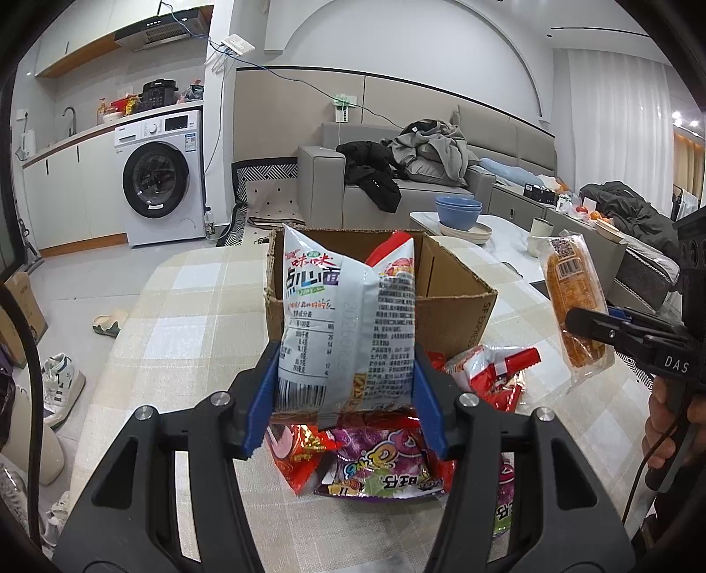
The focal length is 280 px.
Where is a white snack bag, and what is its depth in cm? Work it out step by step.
Location: (347, 353)
Opposite edges: (284, 326), (413, 332)
Size in the image = √((413 - 284)² + (332 - 326)²) = 129 px
Real size ≈ 5.0 cm
Distance = focal length × real size / size in the image = 280 × 5.0 / 129 = 10.9 cm
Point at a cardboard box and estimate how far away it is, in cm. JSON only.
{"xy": [457, 321], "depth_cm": 25.6}
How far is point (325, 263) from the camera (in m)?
0.107
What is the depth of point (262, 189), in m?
2.259
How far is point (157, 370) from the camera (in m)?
0.284
